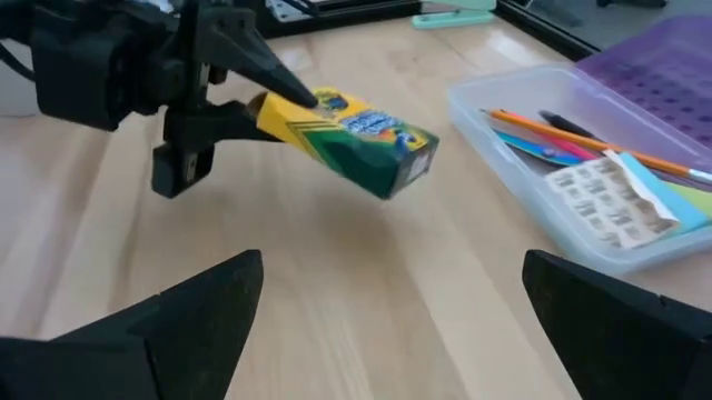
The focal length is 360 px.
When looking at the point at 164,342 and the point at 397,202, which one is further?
the point at 397,202

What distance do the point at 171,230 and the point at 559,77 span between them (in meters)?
0.379

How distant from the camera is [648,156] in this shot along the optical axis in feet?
0.922

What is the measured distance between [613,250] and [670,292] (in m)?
0.056

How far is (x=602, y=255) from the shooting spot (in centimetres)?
20.0

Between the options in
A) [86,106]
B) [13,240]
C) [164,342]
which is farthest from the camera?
[13,240]

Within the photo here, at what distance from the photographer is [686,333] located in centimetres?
5.9

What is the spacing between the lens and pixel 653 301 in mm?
71

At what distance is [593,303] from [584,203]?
0.200m

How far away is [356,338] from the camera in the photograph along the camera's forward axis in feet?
0.685

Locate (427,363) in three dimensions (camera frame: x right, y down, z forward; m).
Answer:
(0.038, 0.089, 0.196)

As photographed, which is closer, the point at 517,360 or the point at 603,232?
the point at 517,360

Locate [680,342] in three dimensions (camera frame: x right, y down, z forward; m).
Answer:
(0.054, 0.024, 0.060)

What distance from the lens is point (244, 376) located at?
197 millimetres

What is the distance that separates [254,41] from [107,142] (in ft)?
0.783

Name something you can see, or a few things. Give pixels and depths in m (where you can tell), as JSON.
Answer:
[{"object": "crayon box", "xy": [347, 129], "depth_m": 0.212}, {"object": "clear box", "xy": [579, 211]}]

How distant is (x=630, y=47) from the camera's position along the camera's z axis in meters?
0.363

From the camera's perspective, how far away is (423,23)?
519 mm
